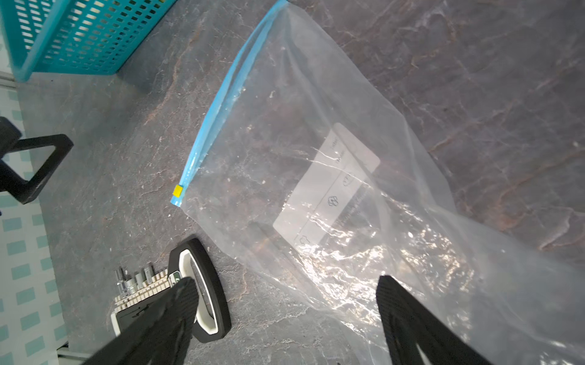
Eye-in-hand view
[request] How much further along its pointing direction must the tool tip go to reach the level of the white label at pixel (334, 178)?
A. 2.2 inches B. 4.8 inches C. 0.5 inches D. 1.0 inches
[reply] B
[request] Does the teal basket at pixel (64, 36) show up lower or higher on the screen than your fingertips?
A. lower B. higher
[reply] B
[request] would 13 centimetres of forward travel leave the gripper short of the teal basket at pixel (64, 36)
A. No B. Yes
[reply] B
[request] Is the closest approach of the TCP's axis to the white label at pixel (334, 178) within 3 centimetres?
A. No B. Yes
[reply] A
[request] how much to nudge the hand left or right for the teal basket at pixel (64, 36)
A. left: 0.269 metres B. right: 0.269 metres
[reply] A
